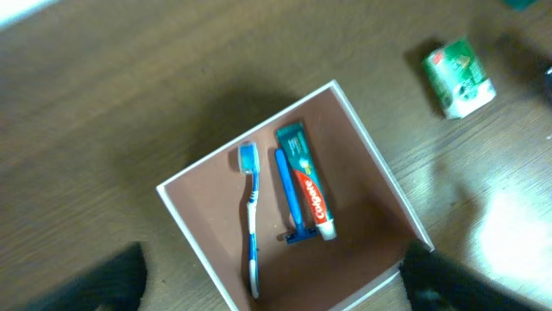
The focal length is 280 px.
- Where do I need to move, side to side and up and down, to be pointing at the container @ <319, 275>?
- 5.4 cm to the right and 21.3 cm down, roughly.
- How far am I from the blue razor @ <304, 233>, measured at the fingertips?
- Around 25.7 cm, I'd say.
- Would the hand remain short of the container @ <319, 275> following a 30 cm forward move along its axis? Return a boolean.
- False
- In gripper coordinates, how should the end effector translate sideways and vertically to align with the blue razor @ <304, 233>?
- To center the blue razor @ <304, 233> on the tool axis, the gripper moves 3.4 cm to the right and 16.4 cm down.
